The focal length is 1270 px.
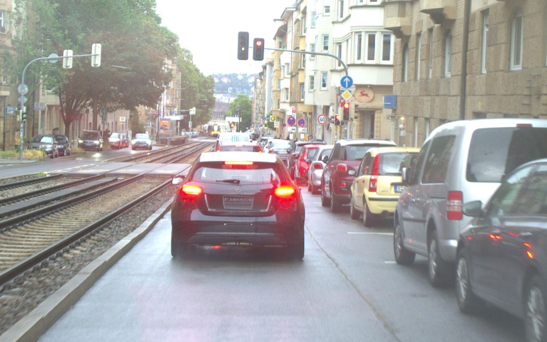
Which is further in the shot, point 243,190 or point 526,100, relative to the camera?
point 526,100

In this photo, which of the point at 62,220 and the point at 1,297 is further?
the point at 62,220

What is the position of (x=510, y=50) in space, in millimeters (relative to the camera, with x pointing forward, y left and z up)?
(33047, -6144, 3095)

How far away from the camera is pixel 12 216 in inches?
944

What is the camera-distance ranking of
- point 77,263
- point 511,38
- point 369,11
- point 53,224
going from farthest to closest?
1. point 369,11
2. point 511,38
3. point 53,224
4. point 77,263

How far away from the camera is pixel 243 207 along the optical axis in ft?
52.2

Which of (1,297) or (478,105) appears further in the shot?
(478,105)

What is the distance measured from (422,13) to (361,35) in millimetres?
28433

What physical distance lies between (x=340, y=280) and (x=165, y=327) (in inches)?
154

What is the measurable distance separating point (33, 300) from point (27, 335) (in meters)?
2.60

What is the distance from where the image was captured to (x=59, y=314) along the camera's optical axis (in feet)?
35.3

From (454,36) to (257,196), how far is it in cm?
2767

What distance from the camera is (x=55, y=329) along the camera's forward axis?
10.3 m

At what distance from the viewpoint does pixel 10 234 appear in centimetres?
2022

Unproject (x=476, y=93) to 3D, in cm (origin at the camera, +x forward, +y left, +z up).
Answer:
(3769, -600, 228)

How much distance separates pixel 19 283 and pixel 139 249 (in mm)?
4304

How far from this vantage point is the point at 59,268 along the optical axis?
15.4 metres

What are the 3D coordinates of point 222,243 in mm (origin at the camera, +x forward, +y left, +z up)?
(15994, 640, -902)

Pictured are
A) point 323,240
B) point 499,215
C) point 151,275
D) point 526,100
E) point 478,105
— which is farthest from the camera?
point 478,105

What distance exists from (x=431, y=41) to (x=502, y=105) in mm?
15217

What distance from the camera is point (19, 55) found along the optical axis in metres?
73.8

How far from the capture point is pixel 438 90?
4538 centimetres

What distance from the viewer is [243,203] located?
52.3ft
